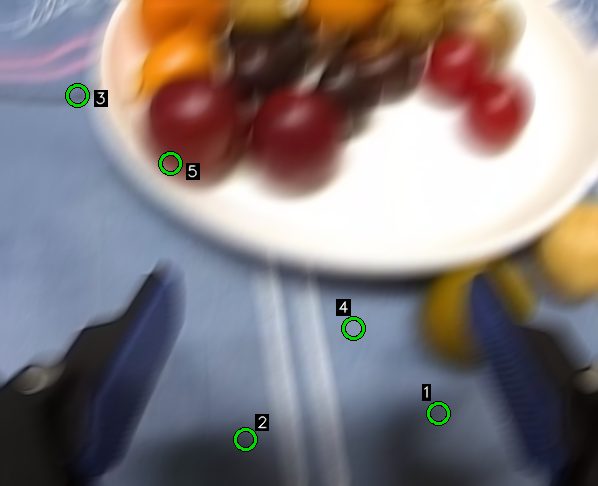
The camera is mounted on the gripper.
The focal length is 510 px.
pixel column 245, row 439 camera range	16.2cm.
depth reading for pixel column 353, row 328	18.3cm.
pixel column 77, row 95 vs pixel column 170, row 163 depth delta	5.0cm.
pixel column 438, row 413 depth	16.7cm.
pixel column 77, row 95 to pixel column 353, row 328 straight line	18.0cm.
